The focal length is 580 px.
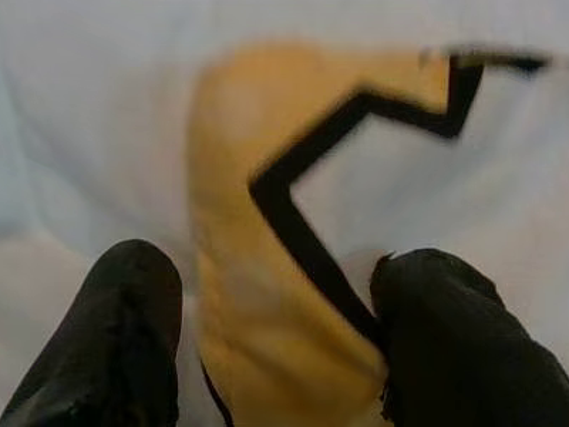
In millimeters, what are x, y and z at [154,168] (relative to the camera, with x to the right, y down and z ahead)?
(-25, -8, 108)

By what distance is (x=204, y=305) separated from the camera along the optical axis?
0.100 metres

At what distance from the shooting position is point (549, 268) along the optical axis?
0.375 feet

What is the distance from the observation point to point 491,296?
8.8 centimetres

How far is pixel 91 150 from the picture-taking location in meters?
0.113

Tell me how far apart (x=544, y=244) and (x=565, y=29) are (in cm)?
5.5

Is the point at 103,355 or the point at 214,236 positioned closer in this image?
the point at 103,355

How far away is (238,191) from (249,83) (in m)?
0.020

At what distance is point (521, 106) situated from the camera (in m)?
0.115

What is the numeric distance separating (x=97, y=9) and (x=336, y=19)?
4.9 centimetres

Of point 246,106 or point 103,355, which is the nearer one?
point 103,355

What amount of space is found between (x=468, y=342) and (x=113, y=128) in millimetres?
76

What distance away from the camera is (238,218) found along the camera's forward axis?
0.098m

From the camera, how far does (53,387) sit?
0.061m

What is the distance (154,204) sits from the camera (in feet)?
0.350

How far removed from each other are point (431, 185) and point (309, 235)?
1.07 inches

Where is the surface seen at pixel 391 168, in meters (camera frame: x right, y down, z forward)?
(0.019, -0.008, 0.103)

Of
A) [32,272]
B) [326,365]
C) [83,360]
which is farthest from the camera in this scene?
[32,272]

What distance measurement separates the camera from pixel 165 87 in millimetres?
111

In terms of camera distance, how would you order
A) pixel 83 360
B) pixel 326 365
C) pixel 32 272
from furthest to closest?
1. pixel 32 272
2. pixel 326 365
3. pixel 83 360

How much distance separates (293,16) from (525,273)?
0.067 m

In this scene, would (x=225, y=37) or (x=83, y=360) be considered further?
(x=225, y=37)

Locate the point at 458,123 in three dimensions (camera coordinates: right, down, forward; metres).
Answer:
(0.032, -0.017, 0.110)
